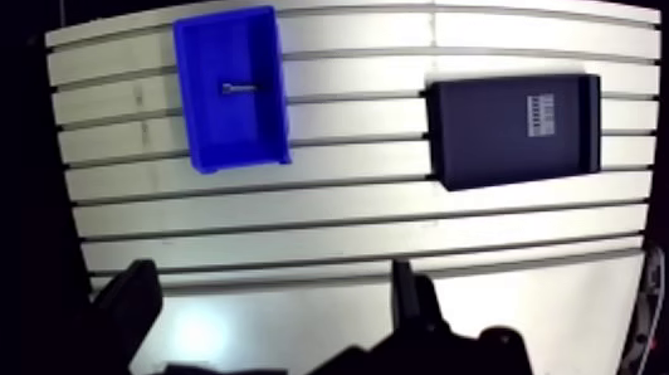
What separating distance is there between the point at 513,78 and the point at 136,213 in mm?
488

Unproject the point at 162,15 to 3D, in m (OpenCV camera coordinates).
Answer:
(-0.198, -0.199, 0.505)

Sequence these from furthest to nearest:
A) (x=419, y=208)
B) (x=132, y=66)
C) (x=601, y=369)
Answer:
(x=601, y=369) → (x=419, y=208) → (x=132, y=66)

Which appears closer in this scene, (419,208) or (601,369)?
(419,208)

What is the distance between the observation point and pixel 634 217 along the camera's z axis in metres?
0.597

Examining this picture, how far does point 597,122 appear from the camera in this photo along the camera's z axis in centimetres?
52.7

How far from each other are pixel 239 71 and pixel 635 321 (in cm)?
69.0

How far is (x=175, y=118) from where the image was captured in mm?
540

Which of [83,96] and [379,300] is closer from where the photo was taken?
[83,96]

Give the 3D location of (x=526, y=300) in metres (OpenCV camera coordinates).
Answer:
(0.264, 0.153, 0.614)

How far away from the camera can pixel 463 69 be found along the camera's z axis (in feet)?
1.758

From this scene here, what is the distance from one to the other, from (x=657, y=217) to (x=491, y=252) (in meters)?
1.481

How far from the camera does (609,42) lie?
0.527m

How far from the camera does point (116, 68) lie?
0.519 m

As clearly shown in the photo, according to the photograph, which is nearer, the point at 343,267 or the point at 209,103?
the point at 209,103

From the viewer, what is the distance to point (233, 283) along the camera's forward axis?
601 mm

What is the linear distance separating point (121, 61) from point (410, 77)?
34.0cm

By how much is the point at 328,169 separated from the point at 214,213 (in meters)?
0.149

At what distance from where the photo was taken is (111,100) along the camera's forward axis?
52.9 cm

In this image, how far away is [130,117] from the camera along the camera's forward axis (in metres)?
0.542

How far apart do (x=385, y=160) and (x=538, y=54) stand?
0.761 feet

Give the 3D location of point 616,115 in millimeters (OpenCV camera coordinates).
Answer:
(372, -101, 555)

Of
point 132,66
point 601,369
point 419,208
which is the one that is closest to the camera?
point 132,66
